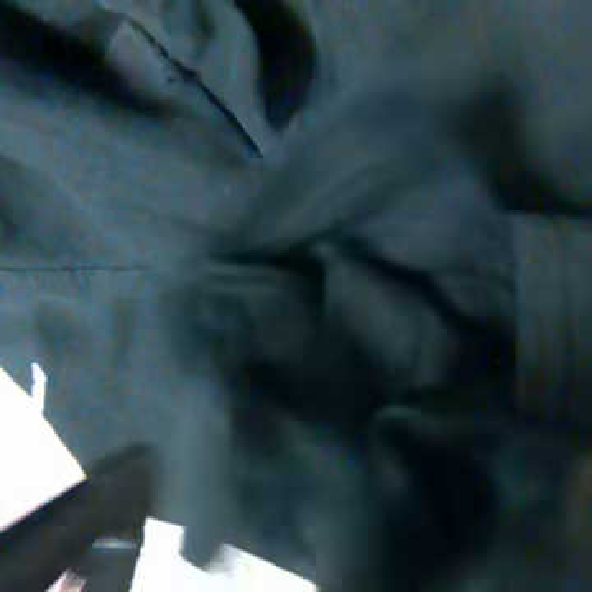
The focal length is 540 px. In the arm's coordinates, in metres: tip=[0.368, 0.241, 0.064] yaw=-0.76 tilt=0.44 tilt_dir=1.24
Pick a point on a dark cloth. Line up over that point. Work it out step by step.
Dark cloth: at (385, 282)
Where the gripper would land: (397, 418)
Gap right in the picture: about -0.005 m
Gap up in the picture: about 0.036 m
Picture right, in the arm's axes = (cos(yaw), sin(yaw)) = (cos(-0.76), sin(-0.76)) = (0.725, -0.689)
Picture up, in the arm's axes = (-sin(yaw), cos(yaw)) = (0.689, 0.725)
Move = gap right * picture right + gap up * picture up = -0.005 * (0.725, -0.689) + 0.036 * (0.689, 0.725) = (0.021, 0.030) m
Target = tip + move = (0.368, 0.241) + (0.021, 0.030) = (0.389, 0.271) m
Length of the move = sqrt(0.021^2 + 0.030^2) = 0.037 m
Already lined up (within 0.02 m)? 0.037 >= 0.02, so no
